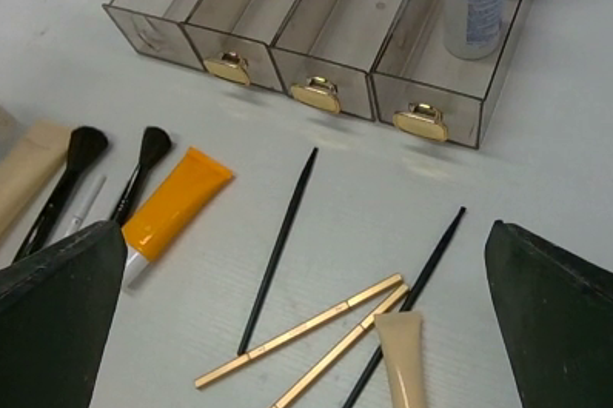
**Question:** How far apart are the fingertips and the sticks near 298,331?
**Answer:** Around 267 mm

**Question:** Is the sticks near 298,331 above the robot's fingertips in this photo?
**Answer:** No

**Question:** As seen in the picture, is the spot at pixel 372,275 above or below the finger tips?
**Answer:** Below

